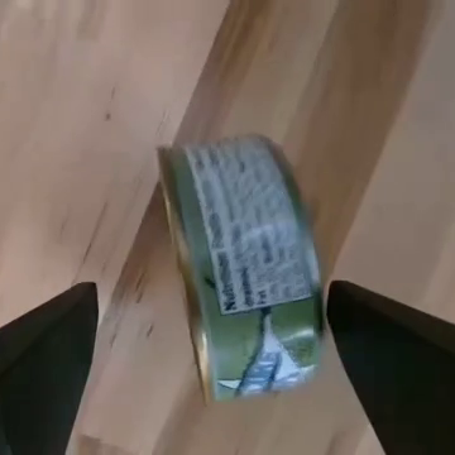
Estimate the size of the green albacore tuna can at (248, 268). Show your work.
Real span ≈ 6.9 cm
Edge pixels: (223, 140), (272, 390)
Apparent span = √((272 − 223)² + (390 − 140)²) = 255 px
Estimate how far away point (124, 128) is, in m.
0.178
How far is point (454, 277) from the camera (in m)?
0.185
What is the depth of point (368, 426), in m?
0.188
